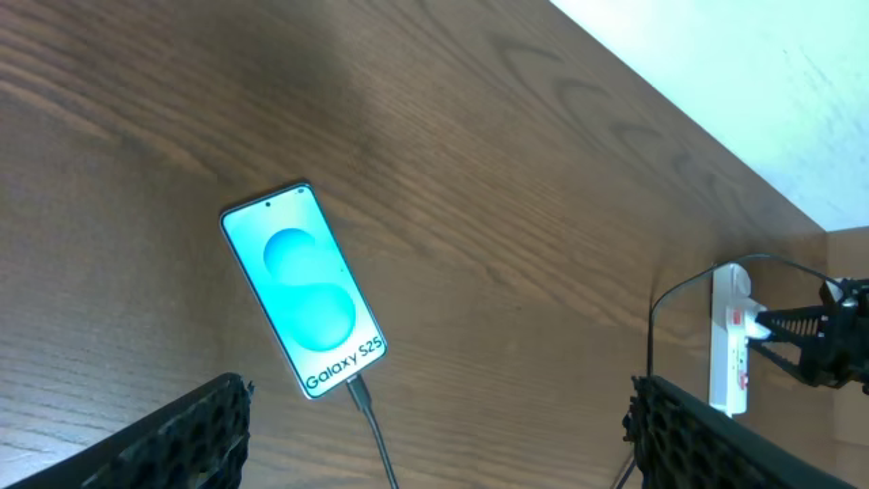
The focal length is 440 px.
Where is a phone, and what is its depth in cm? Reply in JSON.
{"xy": [276, 228], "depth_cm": 31.3}
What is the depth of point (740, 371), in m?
0.601
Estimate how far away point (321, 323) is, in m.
0.321
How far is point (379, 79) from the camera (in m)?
0.385
